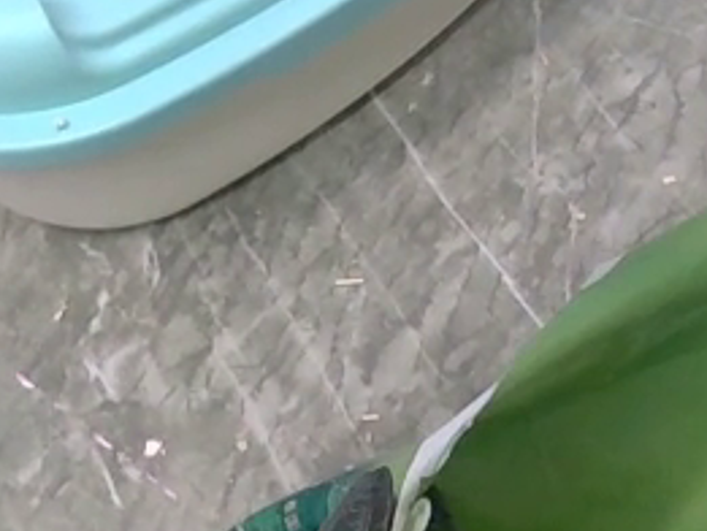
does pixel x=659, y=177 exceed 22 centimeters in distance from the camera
yes

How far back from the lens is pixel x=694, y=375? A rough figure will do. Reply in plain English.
Around 15 centimeters.

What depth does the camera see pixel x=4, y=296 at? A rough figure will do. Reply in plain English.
Depth: 41 centimeters.

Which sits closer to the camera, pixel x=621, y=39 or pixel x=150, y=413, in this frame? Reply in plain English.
Looks like pixel x=150, y=413.

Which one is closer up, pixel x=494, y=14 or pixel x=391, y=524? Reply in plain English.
That's pixel x=391, y=524.

